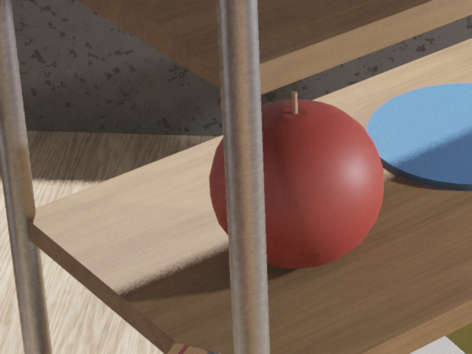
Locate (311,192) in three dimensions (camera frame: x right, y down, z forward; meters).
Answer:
(0.032, 0.007, 0.720)

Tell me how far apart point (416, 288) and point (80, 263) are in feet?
0.504

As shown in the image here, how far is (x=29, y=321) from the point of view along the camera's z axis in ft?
2.746

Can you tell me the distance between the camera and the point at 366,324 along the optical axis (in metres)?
0.725

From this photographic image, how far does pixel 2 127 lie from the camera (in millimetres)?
781

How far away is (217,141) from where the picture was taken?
2.841 ft

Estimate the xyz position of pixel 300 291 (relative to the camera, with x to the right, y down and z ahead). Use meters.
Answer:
(0.028, 0.051, 0.748)

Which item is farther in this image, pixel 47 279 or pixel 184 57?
pixel 47 279

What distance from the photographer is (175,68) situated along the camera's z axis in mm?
1178

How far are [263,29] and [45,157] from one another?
57.5 cm

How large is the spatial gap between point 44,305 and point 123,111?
381mm

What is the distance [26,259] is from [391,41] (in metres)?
0.254

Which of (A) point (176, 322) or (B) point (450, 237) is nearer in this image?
(A) point (176, 322)

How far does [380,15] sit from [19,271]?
0.266 metres

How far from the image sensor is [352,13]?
640 mm

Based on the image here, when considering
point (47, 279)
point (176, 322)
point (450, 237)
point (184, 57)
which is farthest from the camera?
point (47, 279)

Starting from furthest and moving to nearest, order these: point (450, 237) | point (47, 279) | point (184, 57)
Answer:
point (47, 279) > point (450, 237) > point (184, 57)

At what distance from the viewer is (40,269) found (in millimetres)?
827

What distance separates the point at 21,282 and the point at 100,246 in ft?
0.199

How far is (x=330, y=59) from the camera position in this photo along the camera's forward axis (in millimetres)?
627

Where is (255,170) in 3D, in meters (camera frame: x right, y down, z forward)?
(0.007, -0.002, 0.617)

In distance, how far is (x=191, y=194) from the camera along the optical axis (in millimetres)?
822

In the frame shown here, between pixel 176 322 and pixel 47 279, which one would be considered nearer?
pixel 176 322
